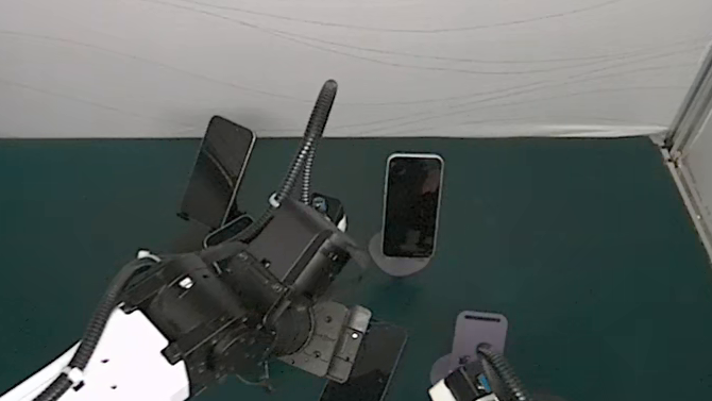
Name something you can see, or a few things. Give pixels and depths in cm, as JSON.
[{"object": "phone on black back stand", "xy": [217, 160], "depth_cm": 138.7}, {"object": "phone on back-right purple stand", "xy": [412, 219], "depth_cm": 103.3}]
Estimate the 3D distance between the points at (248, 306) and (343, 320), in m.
0.164
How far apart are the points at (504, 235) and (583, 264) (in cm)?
11.6
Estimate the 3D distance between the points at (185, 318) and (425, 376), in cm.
55.2
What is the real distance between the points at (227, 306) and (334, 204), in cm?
19.7
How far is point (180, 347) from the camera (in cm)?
48.2
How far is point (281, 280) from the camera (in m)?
0.545
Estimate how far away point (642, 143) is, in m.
1.270
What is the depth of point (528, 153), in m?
1.254
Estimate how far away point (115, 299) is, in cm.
50.4
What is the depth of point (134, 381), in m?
0.498
